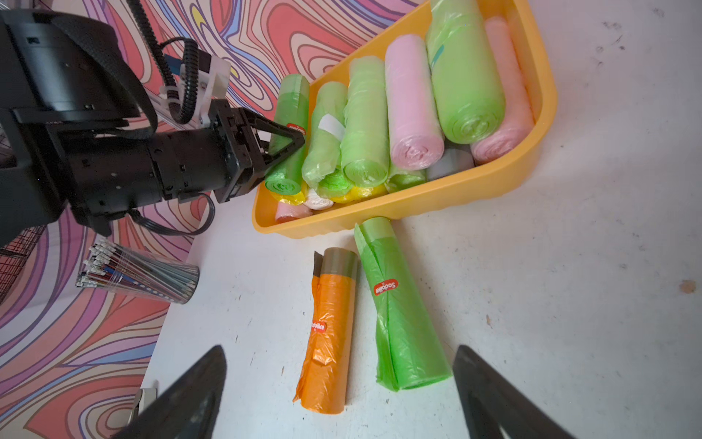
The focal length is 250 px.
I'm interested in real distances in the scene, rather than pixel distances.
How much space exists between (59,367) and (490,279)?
31.18 inches

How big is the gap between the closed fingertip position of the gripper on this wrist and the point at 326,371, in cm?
17.1

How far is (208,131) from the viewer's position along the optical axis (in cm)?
24.3

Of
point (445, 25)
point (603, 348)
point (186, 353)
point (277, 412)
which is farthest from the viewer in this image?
point (186, 353)

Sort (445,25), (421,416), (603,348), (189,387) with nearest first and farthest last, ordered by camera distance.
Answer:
(189,387) < (603,348) < (421,416) < (445,25)

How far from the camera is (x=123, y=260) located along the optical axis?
466 mm

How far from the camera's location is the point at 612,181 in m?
0.189

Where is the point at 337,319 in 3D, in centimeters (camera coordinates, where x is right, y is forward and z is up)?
(-0.1, 25.8, -9.8)

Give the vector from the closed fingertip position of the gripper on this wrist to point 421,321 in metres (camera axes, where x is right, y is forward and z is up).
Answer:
(0.069, 0.113, -0.030)

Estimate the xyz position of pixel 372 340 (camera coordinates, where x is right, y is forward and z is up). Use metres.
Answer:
(0.036, 0.261, -0.119)

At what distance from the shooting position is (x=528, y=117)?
8.16 inches

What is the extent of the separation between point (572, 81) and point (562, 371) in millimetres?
238

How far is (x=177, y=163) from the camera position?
22.0 cm

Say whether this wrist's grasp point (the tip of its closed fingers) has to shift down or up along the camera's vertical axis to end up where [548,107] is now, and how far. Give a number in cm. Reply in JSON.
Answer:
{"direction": "up", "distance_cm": 12.1}

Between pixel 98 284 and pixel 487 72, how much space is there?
0.639 m

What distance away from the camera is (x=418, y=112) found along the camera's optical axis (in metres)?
0.218

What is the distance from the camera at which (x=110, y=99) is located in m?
0.181

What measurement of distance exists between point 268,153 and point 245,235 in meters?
0.261

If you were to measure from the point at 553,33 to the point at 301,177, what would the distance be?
1.025ft

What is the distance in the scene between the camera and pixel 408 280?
0.755 ft

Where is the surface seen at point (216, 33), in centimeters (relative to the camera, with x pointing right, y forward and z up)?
(-25.5, 51.2, 36.0)

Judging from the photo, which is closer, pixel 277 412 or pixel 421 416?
pixel 421 416

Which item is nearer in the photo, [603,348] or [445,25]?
[603,348]

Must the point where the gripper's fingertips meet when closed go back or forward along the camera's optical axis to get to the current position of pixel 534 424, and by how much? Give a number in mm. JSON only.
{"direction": "back", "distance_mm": 35}

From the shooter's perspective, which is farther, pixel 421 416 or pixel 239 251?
pixel 239 251

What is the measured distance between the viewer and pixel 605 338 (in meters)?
0.162

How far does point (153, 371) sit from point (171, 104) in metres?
0.551
